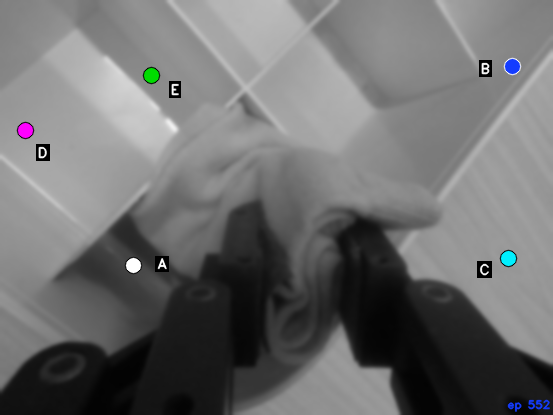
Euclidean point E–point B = 14 cm
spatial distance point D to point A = 7 cm
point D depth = 14 cm
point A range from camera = 15 cm
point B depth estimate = 14 cm
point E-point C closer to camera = point E
